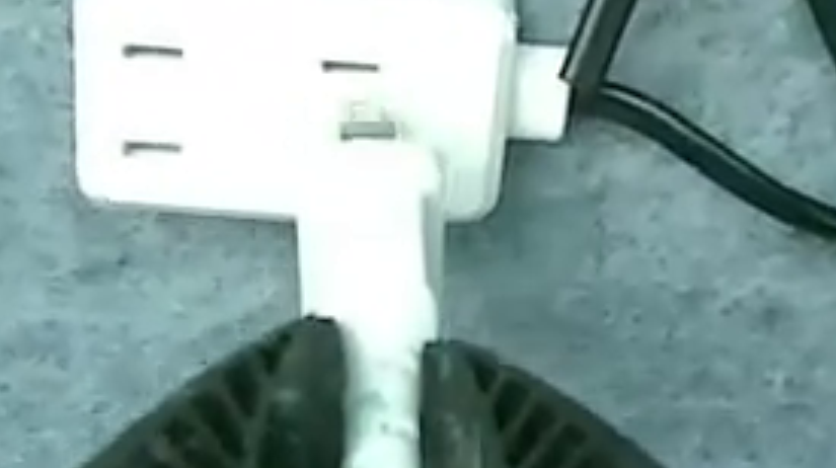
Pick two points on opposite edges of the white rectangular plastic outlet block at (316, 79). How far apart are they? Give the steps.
Physical size ≈ 5.7 cm
Edge pixels: (75, 61), (563, 99)
Size in pixels = √((563 - 75)² + (99 - 61)²) = 489 px
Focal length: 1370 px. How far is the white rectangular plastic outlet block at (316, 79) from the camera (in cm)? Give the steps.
Depth = focal length · physical size / size in pixels = 1370 · 5.7 / 489 = 16.0 cm
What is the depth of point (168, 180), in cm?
16.1
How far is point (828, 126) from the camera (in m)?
0.172
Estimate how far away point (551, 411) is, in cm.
11.8
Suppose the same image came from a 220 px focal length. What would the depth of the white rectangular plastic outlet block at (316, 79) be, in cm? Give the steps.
Depth = focal length · physical size / size in pixels = 220 · 5.7 / 489 = 2.6 cm
